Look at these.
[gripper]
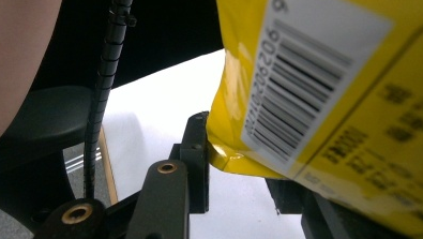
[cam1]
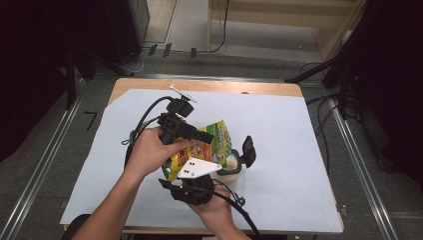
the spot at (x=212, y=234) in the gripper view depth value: 192 millimeters
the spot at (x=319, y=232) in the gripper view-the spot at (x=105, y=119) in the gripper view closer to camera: the spot at (x=319, y=232) in the gripper view
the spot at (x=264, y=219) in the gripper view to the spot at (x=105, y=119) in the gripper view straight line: 239 millimeters
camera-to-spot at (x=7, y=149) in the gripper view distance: 200 millimeters
